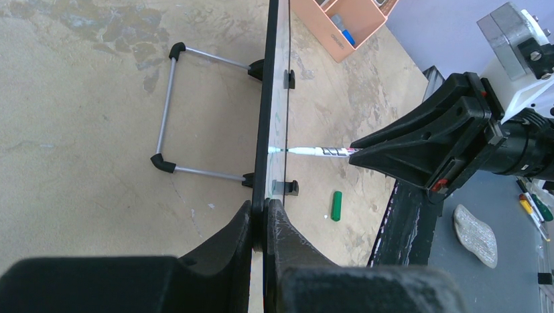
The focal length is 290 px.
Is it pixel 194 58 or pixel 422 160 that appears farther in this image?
pixel 194 58

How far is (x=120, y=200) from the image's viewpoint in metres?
0.265

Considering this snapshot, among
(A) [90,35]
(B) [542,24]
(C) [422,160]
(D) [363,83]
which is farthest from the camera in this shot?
(B) [542,24]

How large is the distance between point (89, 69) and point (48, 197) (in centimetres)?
13.0

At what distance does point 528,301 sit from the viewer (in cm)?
63.5

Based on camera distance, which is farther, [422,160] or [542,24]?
[542,24]

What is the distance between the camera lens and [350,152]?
301mm

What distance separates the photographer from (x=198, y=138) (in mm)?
328

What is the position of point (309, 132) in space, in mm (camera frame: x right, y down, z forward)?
(48, -35, 429)

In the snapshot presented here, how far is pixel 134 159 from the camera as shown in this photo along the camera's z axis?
282 mm

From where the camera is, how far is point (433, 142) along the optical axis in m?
0.257

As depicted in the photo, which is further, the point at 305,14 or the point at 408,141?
the point at 305,14

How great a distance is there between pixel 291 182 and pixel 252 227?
263 mm

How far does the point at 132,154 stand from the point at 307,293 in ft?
0.953

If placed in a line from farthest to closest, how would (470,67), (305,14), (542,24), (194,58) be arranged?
(470,67)
(542,24)
(305,14)
(194,58)

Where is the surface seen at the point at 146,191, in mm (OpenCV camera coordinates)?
(-127, 34, 279)

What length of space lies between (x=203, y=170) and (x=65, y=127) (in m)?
0.132

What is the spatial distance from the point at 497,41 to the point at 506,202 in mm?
733

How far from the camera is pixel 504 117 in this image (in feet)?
0.715

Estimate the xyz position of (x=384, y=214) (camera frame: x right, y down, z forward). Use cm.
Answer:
(17.7, 9.5, 46.8)

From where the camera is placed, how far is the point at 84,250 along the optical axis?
23.8 cm

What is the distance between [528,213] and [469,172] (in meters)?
0.783

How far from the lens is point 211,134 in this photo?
0.338 m
